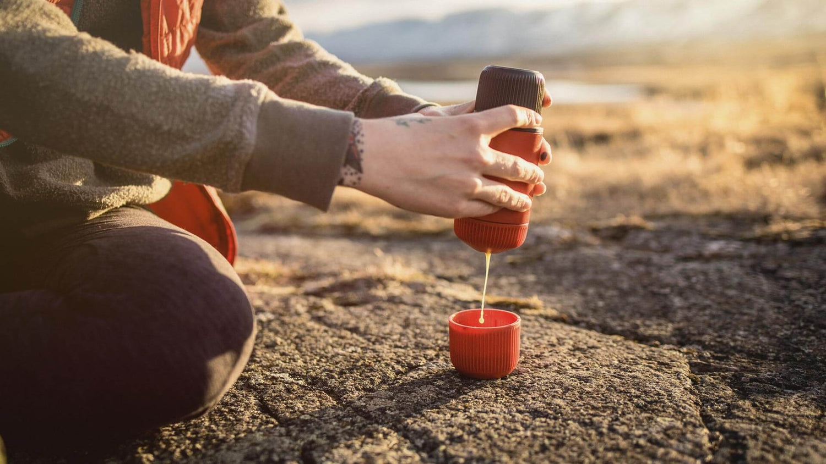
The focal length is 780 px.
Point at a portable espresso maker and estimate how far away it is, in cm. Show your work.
Pixel: (511, 143)
Endpoints: (493, 252), (518, 69)
Span in the image = √((518 − 493)² + (252 − 69)²) = 185 px
Real span ≈ 16.0 cm
Distance = focal length × real span / span in the image = 780 × 16.0 / 185 = 67.5 cm
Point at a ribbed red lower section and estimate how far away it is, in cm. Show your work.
Pixel: (490, 235)
Endpoints: (454, 230), (525, 238)
Span in the image = √((525 − 454)² + (238 − 230)²) = 71 px
Real span ≈ 6.4 cm
Distance = focal length × real span / span in the image = 780 × 6.4 / 71 = 70.3 cm
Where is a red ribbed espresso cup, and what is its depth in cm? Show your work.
Pixel: (484, 343)
Endpoints: (450, 337), (518, 348)
Span in the image = √((518 − 450)² + (348 − 337)²) = 69 px
Real span ≈ 6.4 cm
Distance = focal length × real span / span in the image = 780 × 6.4 / 69 = 72.3 cm
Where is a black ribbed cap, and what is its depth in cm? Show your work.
Pixel: (510, 88)
Endpoints: (477, 88), (544, 88)
Span in the image = 544 − 477 = 67 px
Real span ≈ 5.7 cm
Distance = focal length × real span / span in the image = 780 × 5.7 / 67 = 66.4 cm
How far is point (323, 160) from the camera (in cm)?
57.3
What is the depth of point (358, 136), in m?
0.591
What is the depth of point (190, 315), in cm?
61.6
